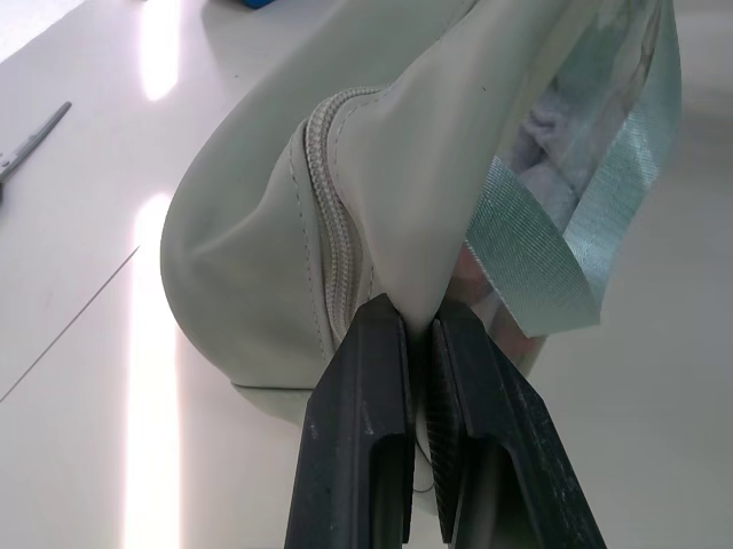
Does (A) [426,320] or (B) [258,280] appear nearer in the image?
(A) [426,320]

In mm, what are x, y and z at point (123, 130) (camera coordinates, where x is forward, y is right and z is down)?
(403, -219, -131)

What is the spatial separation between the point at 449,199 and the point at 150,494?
217mm

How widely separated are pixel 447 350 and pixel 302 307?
0.050 meters

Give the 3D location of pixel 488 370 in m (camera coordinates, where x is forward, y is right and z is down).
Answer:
(0.069, 0.019, 0.014)

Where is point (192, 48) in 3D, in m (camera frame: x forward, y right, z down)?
(0.463, -0.180, -0.237)

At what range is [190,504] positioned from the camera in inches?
8.21

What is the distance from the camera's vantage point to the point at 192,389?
0.243 meters

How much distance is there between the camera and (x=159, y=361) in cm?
25.8

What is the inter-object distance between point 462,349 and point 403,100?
5.1 centimetres

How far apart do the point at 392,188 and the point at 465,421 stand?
0.043 m

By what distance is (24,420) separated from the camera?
0.838ft

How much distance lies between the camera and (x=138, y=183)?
1.165 feet

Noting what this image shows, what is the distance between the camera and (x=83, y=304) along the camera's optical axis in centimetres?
29.7

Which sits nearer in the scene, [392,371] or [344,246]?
[392,371]

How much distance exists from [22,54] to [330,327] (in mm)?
654

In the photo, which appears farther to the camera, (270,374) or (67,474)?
(67,474)

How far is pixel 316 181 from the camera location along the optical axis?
98mm

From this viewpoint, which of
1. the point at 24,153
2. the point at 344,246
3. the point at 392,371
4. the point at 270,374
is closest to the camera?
the point at 392,371

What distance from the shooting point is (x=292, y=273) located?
0.109 m

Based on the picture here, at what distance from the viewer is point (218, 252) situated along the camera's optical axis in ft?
0.364

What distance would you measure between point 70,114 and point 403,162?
0.480 m

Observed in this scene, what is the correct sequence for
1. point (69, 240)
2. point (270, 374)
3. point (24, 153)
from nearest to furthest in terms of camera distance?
1. point (270, 374)
2. point (69, 240)
3. point (24, 153)
